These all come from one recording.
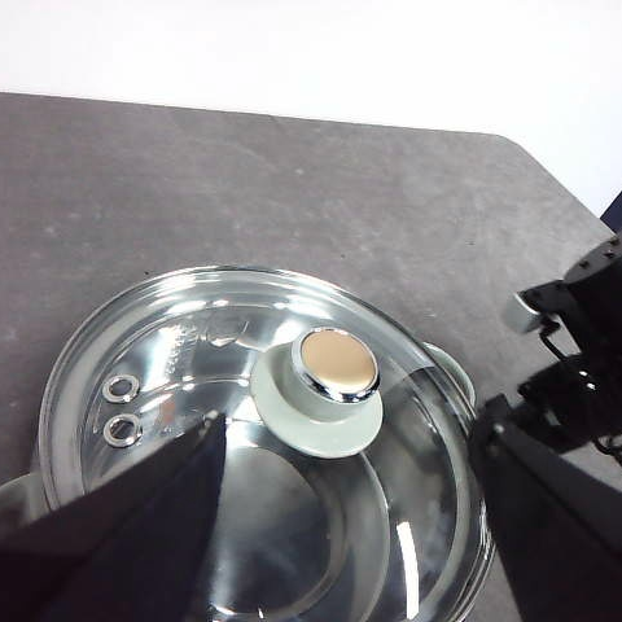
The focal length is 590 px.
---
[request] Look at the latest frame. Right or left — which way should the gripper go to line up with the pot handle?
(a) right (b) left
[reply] (b)
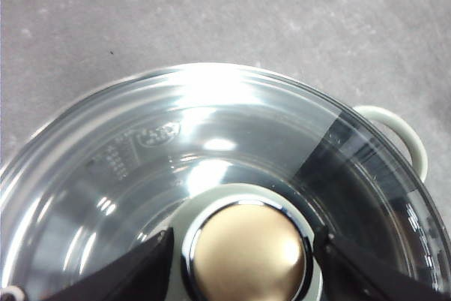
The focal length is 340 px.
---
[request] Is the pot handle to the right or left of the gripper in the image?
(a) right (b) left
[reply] (a)
